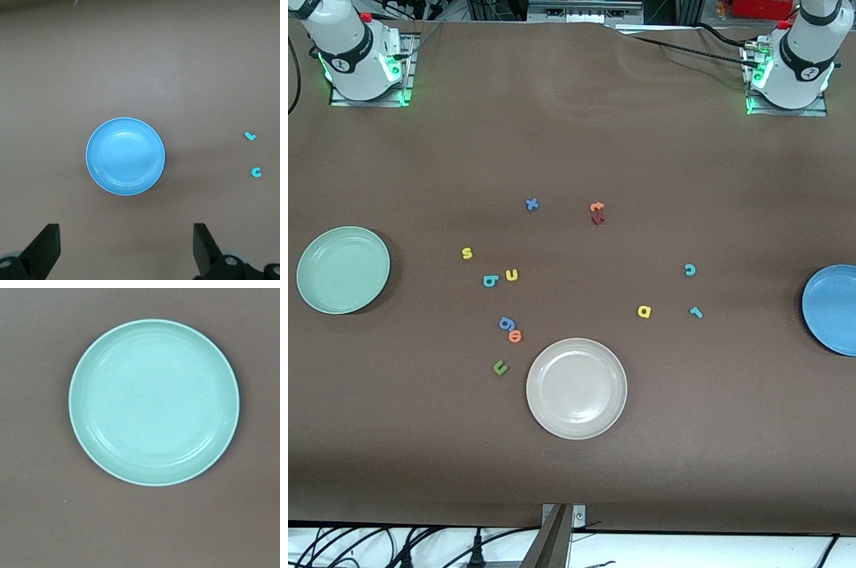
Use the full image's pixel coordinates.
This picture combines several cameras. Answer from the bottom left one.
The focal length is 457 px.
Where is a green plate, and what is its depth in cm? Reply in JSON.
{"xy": [154, 402], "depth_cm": 55.0}
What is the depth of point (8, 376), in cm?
54.6
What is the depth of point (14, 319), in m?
0.530
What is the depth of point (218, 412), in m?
0.549
